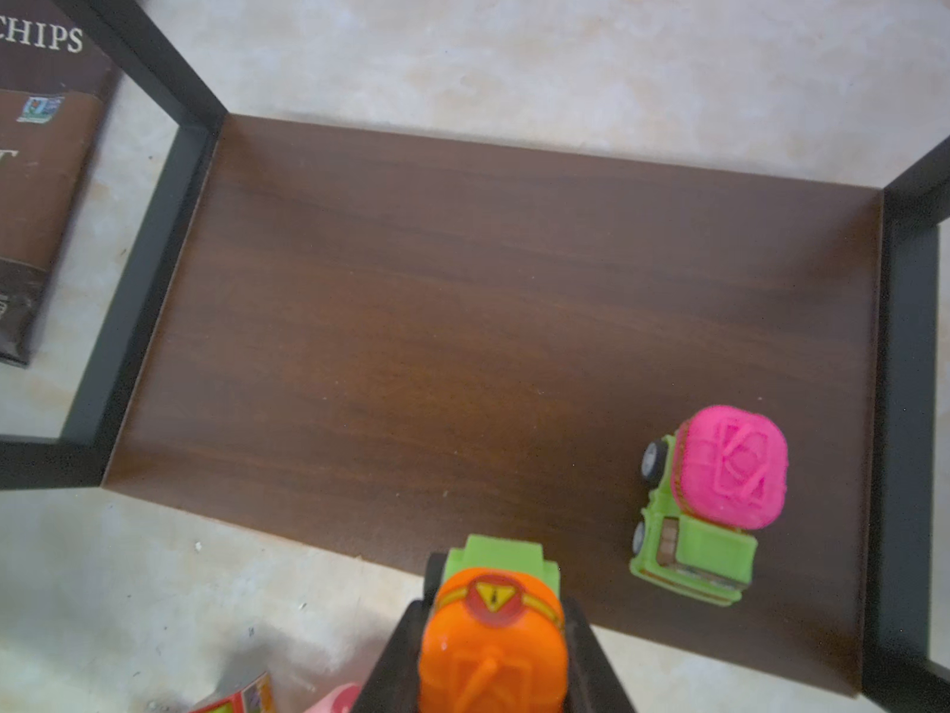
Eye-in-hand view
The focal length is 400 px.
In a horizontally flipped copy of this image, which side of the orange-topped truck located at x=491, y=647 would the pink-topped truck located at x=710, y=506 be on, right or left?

left

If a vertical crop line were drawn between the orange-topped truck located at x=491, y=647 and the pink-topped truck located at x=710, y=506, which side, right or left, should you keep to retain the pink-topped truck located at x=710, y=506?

right

